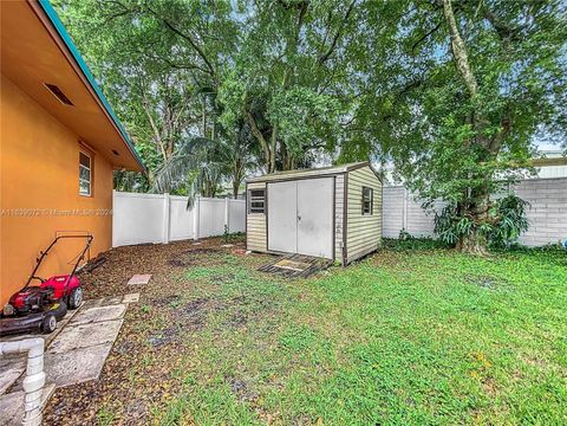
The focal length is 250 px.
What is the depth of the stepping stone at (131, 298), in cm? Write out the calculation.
Edge pixels: (122, 299), (139, 297)
Actual size ≈ 24.6 cm
Size in the image = √((139 - 122)² + (299 - 297)²) = 17 px
Distance = focal length · actual size / size in the image = 250 · 24.6 / 17 = 361.8 cm
